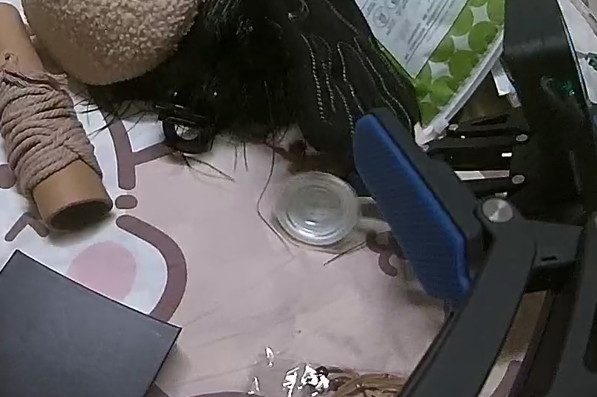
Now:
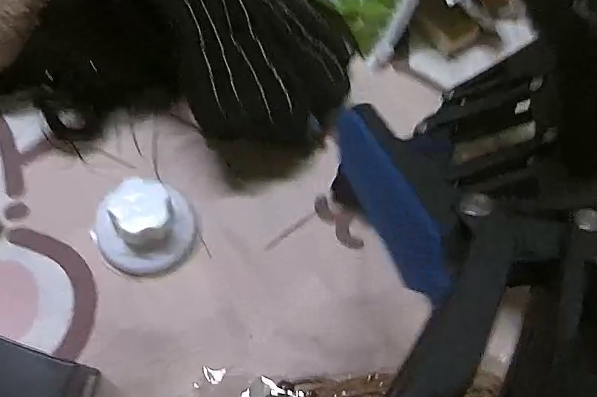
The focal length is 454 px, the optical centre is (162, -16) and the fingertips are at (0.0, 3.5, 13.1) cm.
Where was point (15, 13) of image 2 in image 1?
[161, 37]
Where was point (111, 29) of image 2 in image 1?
[232, 62]
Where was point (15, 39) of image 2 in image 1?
[155, 58]
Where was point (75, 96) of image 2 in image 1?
[200, 114]
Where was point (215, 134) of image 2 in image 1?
[300, 165]
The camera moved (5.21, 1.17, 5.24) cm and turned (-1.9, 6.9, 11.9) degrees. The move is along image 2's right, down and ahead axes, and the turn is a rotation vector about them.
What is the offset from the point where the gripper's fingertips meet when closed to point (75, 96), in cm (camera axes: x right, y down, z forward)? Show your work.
Match in image 1: (200, 114)
Lens distortion: small
With the camera's turn undone = (200, 114) rotated by (1.9, -6.9, -11.9) degrees = (170, 92)
Disparity in x = 170 - 75 = 95 px
Pixels from centre = 170 - 162 = 8 px
Depth = (focal length × move right - pixels from centre × move ahead) / disparity = (454 × 5.21 - 8 × 5.24) / 95 = (2365.34 - 41.92) / 95 = 2323.42 / 95 = 24.5 cm
Right of the camera ≈ -4.8 cm
Down from the camera ≈ 6.3 cm
Offset = (right, down, depth) - fingertips = (-4.8, 6.3, 24.5) - (0.0, 3.5, 13.1) = (-4.8, 2.8, 11.4) cm
Between the fingers? no
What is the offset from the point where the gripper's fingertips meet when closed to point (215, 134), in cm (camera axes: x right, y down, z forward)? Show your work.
Match in image 1: (300, 165)
Lens distortion: too large to triangulate
Estimated depth ≈ 19.7 cm
Right of the camera ≈ 2.4 cm
Down from the camera ≈ 6.8 cm
Offset = (right, down, depth) - fingertips = (2.4, 6.8, 19.7) - (0.0, 3.5, 13.1) = (2.4, 3.3, 6.6) cm
Between the fingers? no
